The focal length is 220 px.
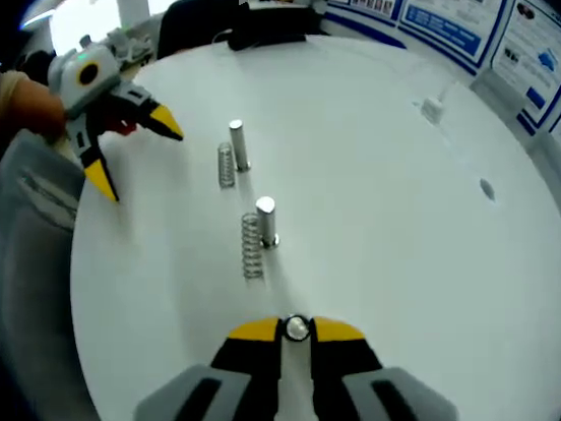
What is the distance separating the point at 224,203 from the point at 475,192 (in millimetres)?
337

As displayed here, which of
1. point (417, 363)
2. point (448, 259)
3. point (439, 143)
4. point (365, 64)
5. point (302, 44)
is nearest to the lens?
point (417, 363)

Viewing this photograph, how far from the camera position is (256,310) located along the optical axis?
0.492ft

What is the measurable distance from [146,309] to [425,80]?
74.0 cm

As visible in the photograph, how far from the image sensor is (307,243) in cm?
17.9

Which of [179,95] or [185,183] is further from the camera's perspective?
[179,95]

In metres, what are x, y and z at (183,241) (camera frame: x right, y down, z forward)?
(-0.088, 0.027, 0.178)

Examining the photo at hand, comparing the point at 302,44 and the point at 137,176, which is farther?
the point at 302,44

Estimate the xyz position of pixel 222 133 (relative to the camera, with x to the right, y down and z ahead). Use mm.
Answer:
(-74, -96, 251)

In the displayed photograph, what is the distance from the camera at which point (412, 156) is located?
24.1 cm

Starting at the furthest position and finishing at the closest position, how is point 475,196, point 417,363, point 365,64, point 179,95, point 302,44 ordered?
point 302,44
point 365,64
point 179,95
point 475,196
point 417,363

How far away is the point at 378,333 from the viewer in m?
0.138

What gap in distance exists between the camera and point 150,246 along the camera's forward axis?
0.574ft

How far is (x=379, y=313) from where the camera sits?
14.7 cm

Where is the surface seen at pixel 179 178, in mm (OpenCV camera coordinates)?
(-111, -35, 215)

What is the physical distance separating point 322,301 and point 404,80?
525mm

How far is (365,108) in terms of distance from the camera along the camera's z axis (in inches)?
11.49

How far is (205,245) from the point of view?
0.580 feet

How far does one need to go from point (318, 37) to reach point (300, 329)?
2.589ft

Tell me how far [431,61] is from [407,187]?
91.8 centimetres

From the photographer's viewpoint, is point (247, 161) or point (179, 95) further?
point (179, 95)

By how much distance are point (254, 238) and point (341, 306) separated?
0.301ft

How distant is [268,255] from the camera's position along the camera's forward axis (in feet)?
0.569
